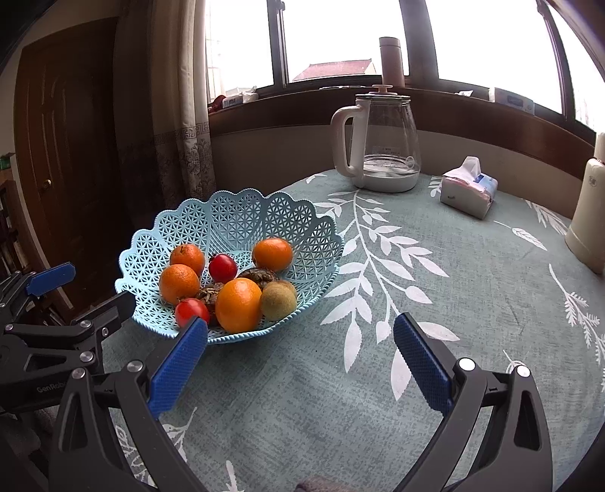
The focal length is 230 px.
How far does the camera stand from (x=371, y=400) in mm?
128

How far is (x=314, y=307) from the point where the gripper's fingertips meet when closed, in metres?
0.079

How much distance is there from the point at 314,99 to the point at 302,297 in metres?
0.651

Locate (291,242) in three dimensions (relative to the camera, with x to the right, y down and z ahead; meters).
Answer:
(-0.011, -0.008, 0.269)

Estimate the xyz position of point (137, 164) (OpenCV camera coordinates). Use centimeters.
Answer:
(-95.9, -50.5, 105.7)

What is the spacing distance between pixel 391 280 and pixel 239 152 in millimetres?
840

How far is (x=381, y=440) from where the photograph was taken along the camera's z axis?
101mm

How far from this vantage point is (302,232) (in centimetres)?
26.4

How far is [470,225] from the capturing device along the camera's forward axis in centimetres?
28.4

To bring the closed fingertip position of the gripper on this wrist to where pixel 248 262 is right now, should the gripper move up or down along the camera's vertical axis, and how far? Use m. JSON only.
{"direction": "up", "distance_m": 0.022}

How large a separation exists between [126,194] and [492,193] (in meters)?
1.737

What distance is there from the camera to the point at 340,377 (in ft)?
0.485

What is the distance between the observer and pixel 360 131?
1.240 feet

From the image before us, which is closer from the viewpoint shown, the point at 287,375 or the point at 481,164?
the point at 287,375

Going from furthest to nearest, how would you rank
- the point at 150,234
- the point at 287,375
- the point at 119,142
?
1. the point at 119,142
2. the point at 150,234
3. the point at 287,375

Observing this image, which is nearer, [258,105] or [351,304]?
[351,304]

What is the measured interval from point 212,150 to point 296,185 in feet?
2.368

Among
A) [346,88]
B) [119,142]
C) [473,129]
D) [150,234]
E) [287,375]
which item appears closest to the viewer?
[287,375]

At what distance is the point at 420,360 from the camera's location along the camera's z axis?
0.262ft

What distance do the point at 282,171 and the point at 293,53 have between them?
1.708 feet

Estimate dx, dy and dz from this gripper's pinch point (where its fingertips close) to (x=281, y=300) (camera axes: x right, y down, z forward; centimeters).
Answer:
(-1.4, -0.3, 2.3)

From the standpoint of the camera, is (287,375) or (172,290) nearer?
(287,375)

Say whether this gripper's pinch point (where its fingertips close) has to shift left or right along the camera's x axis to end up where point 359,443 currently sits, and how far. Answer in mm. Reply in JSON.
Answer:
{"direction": "right", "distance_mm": 35}

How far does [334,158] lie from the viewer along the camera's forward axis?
0.400 m

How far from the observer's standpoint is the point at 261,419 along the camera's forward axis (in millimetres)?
121

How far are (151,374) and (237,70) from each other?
120.9 centimetres

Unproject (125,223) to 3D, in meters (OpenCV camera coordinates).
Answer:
(-1.195, -0.178, 1.256)
